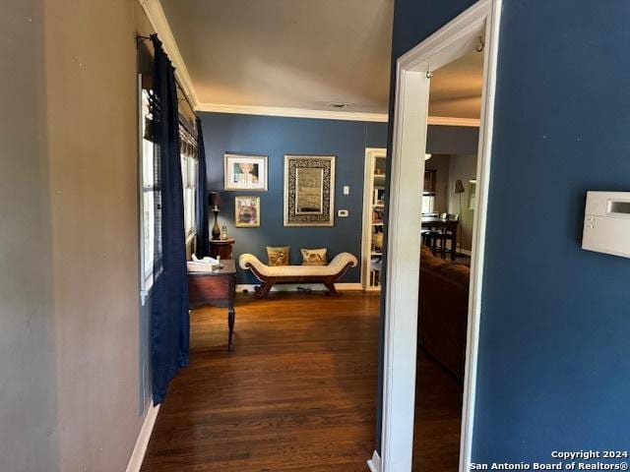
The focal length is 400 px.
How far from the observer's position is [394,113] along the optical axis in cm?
197

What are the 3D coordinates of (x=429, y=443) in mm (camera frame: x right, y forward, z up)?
(682, 2398, -1238)

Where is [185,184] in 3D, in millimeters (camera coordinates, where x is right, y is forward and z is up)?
(-1380, 4301, 551)

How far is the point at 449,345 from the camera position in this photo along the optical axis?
128 inches

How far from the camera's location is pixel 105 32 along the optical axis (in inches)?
61.9

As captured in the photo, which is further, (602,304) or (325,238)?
(325,238)

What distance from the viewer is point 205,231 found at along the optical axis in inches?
191

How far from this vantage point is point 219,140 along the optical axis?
18.1 feet

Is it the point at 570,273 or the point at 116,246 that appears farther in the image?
the point at 116,246

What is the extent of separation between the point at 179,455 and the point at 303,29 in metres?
2.76

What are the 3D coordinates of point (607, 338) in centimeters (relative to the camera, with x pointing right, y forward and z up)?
(62, 85, -22)

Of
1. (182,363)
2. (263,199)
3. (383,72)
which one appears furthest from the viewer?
(263,199)

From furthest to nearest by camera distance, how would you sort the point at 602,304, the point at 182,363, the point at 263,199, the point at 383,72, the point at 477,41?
1. the point at 263,199
2. the point at 383,72
3. the point at 182,363
4. the point at 477,41
5. the point at 602,304

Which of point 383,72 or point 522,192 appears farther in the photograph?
point 383,72

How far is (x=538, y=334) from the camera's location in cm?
104

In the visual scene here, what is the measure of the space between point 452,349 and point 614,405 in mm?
2467

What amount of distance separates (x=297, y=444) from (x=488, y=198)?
1.85 metres

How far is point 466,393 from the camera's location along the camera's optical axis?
4.33 ft

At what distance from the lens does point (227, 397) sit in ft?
9.40

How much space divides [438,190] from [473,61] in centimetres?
713

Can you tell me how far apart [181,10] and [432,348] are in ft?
10.6

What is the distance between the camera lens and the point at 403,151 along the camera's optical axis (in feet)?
6.25

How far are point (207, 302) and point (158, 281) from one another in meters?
1.11
